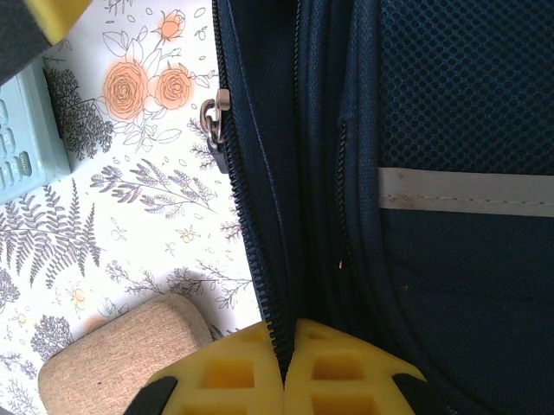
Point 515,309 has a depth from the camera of 11 cm.
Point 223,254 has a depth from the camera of 22 cm.
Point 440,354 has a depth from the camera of 11 cm.
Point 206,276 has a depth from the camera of 22 cm.
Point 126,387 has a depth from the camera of 21 cm.
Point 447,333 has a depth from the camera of 11 cm.
